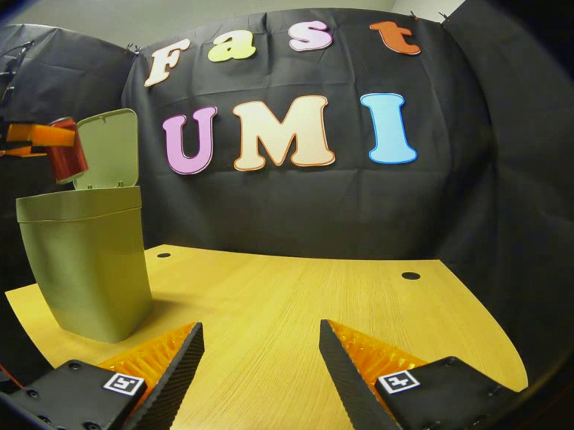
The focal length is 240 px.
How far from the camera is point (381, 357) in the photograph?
9.0 cm

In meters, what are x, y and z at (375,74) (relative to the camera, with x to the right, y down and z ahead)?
(0.336, -0.580, 0.702)

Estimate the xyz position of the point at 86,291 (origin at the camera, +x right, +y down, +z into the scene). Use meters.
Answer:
(-0.298, 0.124, 0.253)

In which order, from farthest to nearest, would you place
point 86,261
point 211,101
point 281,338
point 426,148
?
point 211,101 > point 426,148 > point 281,338 > point 86,261

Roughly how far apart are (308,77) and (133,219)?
2.646 feet

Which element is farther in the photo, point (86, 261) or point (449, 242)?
point (449, 242)

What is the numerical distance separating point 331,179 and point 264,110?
1.268ft

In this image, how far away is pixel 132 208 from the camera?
1.167 ft

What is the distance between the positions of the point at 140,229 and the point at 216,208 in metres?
0.553

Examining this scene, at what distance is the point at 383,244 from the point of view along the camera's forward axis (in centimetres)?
76.5

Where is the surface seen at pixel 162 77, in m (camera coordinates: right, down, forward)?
(-0.616, -0.862, 0.968)

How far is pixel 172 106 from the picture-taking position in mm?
958

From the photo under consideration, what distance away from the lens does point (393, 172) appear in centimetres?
73.1

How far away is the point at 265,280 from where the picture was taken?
2.023ft

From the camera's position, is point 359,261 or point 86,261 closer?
point 86,261

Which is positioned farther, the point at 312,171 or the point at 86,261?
the point at 312,171

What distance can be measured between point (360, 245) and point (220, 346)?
1.965 ft

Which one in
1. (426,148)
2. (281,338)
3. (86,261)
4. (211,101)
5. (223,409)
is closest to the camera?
(223,409)

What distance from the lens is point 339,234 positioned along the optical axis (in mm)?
805

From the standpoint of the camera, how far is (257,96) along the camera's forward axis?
84.0 centimetres

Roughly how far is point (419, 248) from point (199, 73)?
4.018 ft

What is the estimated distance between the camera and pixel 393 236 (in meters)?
0.753

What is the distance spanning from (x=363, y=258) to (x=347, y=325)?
17.12 inches
